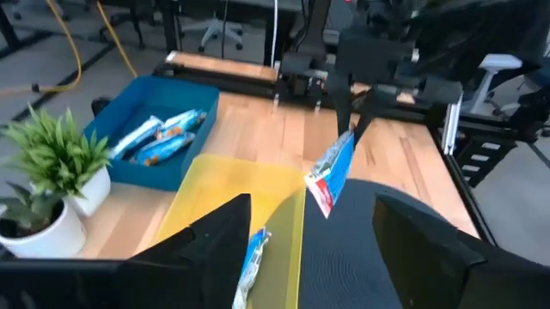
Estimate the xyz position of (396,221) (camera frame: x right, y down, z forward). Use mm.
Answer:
(36, 19, 83)

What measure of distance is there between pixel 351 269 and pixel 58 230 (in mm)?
399

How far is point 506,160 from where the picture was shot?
207.2 centimetres

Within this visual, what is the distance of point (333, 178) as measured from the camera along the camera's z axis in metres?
0.273

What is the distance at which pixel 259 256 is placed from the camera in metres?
0.385

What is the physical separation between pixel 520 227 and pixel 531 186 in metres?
0.482

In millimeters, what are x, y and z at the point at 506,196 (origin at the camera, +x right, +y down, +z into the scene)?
(1488, 252, 1785)

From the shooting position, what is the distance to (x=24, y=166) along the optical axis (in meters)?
0.332

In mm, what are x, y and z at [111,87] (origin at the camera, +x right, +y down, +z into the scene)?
(-1298, -550, 2152)

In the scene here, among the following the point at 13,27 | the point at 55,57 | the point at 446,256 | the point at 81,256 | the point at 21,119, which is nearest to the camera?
the point at 446,256

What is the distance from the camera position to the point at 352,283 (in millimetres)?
403

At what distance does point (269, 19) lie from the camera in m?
0.909

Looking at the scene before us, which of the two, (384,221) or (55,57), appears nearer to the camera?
(384,221)

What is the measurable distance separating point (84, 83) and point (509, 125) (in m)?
2.600

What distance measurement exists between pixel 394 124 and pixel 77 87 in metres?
2.346

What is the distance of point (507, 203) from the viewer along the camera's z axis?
5.686ft

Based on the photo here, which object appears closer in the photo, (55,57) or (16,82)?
(16,82)

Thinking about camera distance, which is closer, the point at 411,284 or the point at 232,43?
the point at 411,284

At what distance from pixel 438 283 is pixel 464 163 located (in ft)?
2.892

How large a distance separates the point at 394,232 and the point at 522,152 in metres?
2.836

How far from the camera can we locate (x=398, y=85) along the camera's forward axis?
0.903 feet

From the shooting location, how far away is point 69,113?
14.74 inches

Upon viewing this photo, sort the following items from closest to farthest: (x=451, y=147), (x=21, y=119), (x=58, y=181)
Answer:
(x=58, y=181) < (x=451, y=147) < (x=21, y=119)
